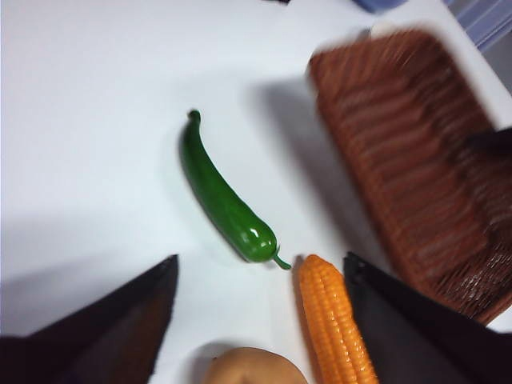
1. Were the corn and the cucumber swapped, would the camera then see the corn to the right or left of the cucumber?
Left.
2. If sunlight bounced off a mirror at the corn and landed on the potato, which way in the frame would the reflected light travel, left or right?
Left.
